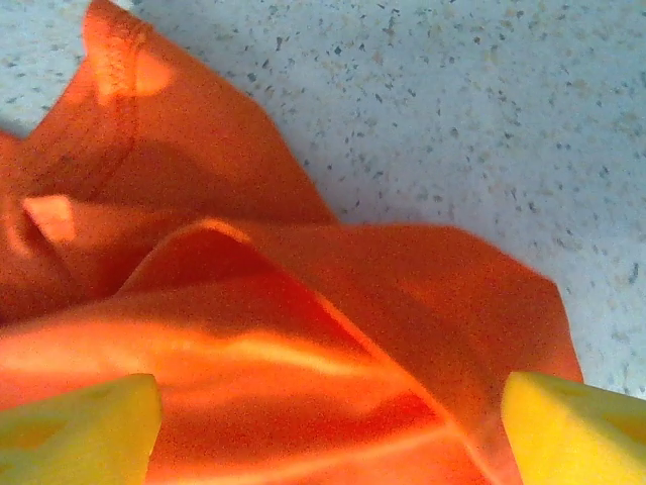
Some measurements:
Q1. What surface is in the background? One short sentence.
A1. It is a pale, speckled surface.

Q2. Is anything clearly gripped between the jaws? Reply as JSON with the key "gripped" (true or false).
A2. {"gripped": false}

Q3. Give me the depth of the point located at column 111, row 72. Answer in millimeters. Format: JSON
A3. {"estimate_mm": 132}

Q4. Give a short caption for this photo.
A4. Crumpled orange fabric below a gripper

Q5. For this image, determine the depth of point column 185, row 448. Answer in millimeters. Format: JSON
A5. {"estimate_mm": 115}

Q6. Could you estimate how far point column 572, row 337 is from the camera in millimeters? Format: JSON
A6. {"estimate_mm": 153}

Q7. Using depth, how far is the point located at column 111, row 72 from point column 132, row 95 in millimeters? Format: JSON
A7. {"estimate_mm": 9}

